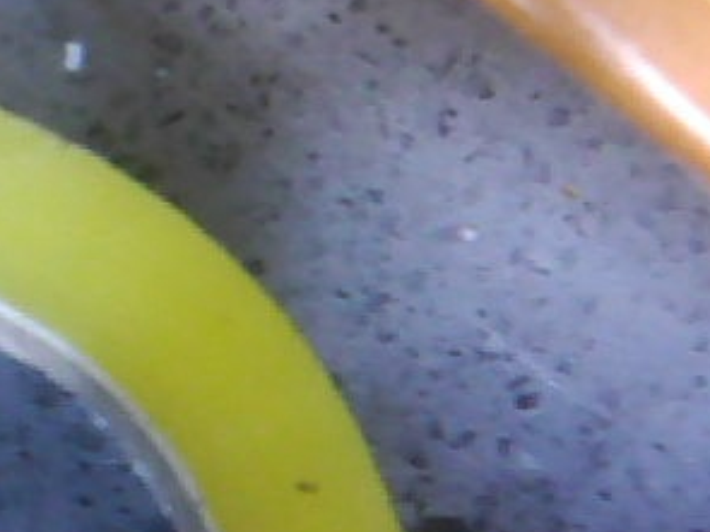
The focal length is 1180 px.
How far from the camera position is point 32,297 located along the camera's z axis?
0.304 ft

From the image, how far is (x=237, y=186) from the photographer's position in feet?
0.479

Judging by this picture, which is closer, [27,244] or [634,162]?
[27,244]

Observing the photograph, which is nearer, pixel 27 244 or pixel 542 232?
pixel 27 244

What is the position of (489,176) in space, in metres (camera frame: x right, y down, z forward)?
(0.017, -0.011, 0.149)

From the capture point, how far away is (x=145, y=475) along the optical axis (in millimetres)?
95

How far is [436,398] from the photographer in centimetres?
14.6

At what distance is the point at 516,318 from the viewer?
0.486 feet

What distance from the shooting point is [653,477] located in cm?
14.8

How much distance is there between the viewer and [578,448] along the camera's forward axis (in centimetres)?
14.8

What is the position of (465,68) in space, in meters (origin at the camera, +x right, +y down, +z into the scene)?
(0.014, -0.024, 0.150)

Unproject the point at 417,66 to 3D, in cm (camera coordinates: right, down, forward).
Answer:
(0.8, -2.5, 14.9)

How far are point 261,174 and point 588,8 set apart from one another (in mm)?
66

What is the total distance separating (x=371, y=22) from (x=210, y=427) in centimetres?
7.0

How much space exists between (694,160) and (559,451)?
6.6cm

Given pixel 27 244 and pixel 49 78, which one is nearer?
pixel 27 244

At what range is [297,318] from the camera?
0.146 metres

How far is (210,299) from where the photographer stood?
0.100 m

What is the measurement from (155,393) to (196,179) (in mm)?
56
